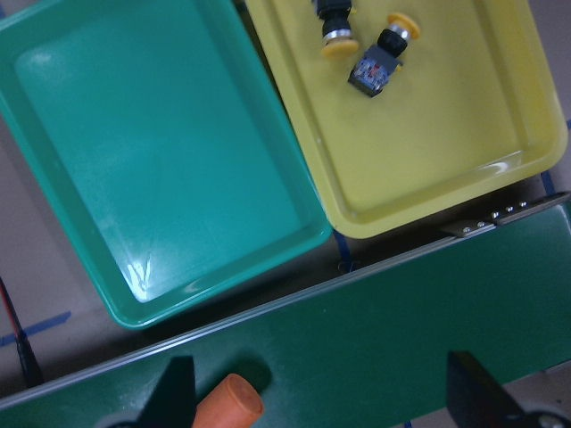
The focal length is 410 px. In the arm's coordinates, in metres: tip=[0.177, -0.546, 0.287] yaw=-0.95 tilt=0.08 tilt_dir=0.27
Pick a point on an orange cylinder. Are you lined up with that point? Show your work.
Orange cylinder: pixel (233, 406)
Spot straight below the gripper: (292, 262)
Offset right in the picture ~ -0.057 m
Offset up in the picture ~ -0.114 m
Picture right, in the arm's axes = (cos(yaw), sin(yaw)) = (cos(-0.95), sin(-0.95)) = (0.582, -0.813)
Picture up, in the arm's axes = (-sin(yaw), cos(yaw)) = (0.813, 0.582)
Move = offset right * picture right + offset up * picture up = -0.057 * (0.582, -0.813) + (-0.114) * (0.813, 0.582) = (-0.126, -0.020) m
New position = tip + move = (0.177, -0.546) + (-0.126, -0.020) = (0.051, -0.566) m
Length of the move = sqrt((-0.126)**2 + (-0.020)**2) = 0.128 m
Lined up (within 0.02 m)? 0.128 >= 0.02, so no
